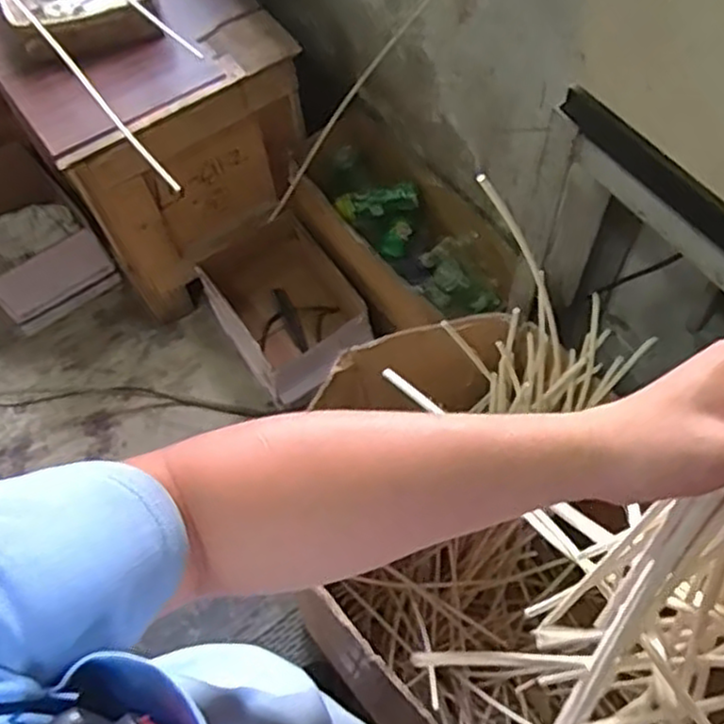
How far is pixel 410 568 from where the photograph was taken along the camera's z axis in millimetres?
1202

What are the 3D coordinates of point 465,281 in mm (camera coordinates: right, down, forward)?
(192, -147, 1344)

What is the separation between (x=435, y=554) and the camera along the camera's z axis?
1.184 metres

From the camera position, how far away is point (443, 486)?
0.386 metres

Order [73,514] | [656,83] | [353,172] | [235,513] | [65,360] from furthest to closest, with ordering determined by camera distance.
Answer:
[65,360]
[353,172]
[656,83]
[235,513]
[73,514]

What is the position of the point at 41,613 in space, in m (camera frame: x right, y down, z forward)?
(-0.115, 0.091, 0.281)

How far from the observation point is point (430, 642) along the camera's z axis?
123.4 centimetres

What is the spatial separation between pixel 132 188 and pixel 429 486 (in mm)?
1191

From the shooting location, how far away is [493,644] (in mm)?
1212

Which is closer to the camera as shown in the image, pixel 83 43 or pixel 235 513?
pixel 235 513

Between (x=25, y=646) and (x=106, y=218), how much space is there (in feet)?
4.091

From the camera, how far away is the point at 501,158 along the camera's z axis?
1312 mm

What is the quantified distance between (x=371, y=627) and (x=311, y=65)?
1245mm

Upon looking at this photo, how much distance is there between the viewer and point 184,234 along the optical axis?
158.5 cm

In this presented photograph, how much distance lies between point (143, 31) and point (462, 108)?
23.75 inches

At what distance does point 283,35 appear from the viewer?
1.392 m

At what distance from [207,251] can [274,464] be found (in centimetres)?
129.6

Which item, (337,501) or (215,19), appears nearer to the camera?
(337,501)

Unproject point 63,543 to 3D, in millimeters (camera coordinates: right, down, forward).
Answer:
(-114, 70, 301)

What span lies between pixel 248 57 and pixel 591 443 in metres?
1.244

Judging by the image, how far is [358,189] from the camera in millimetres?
1580

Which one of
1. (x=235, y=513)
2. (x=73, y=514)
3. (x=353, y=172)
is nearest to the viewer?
(x=73, y=514)
